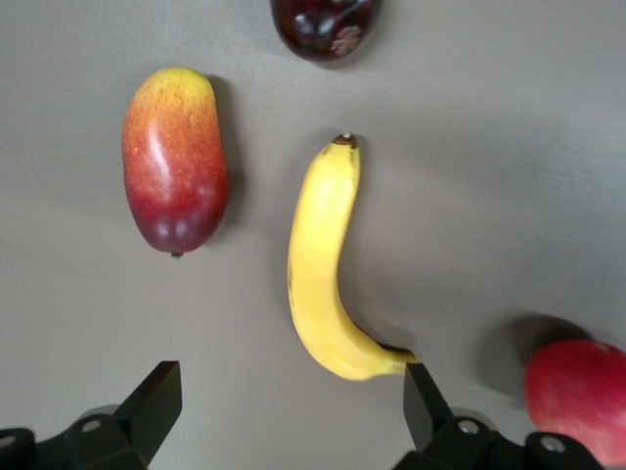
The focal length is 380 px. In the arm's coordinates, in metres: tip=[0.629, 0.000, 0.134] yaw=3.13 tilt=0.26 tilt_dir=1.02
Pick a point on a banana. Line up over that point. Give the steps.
Banana: pixel (318, 263)
Going straight down, the gripper lands at: (320, 285)
Gap right in the picture ≈ -0.001 m
Gap up in the picture ≈ 0.016 m
Picture right, in the arm's axes = (cos(yaw), sin(yaw)) = (cos(3.13), sin(3.13)) = (-1.000, 0.012)
Picture up, in the arm's axes = (-sin(yaw), cos(yaw)) = (-0.012, -1.000)
Move = gap right · picture right + gap up · picture up = -0.001 · (-1.000, 0.012) + 0.016 · (-0.012, -1.000) = (0.001, -0.016) m
New position = tip + move = (0.629, 0.000) + (0.001, -0.016) = (0.630, -0.016) m
Distance to move = √(0.001² + (-0.016)²) = 0.016 m
Already lined up (within 0.02 m)? 0.016 < 0.02, so yes
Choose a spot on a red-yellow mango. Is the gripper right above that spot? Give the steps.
Red-yellow mango: pixel (175, 162)
Going straight down, the gripper lands at: (320, 285)
Gap right in the picture ≈ -0.085 m
Gap up in the picture ≈ 0.086 m
Picture right, in the arm's axes = (cos(yaw), sin(yaw)) = (cos(3.13), sin(3.13)) = (-1.000, 0.012)
Picture up, in the arm's axes = (-sin(yaw), cos(yaw)) = (-0.012, -1.000)
Move = gap right · picture right + gap up · picture up = -0.085 · (-1.000, 0.012) + 0.086 · (-0.012, -1.000) = (0.084, -0.087) m
New position = tip + move = (0.629, 0.000) + (0.084, -0.087) = (0.713, -0.087) m
Distance to move = √(0.084² + (-0.087)²) = 0.121 m
Lined up (within 0.02 m)? 0.121 ≥ 0.02, so no
